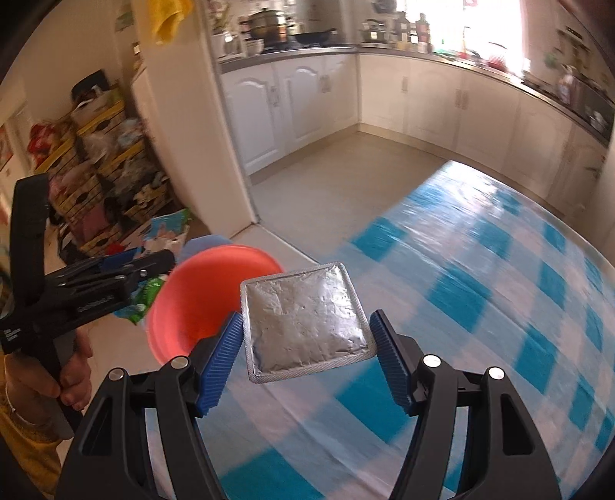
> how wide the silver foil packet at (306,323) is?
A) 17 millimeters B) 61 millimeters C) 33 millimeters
B
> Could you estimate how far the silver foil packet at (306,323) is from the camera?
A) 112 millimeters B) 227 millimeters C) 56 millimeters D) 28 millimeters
A
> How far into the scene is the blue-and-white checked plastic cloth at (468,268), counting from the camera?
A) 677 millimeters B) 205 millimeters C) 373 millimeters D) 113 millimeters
B
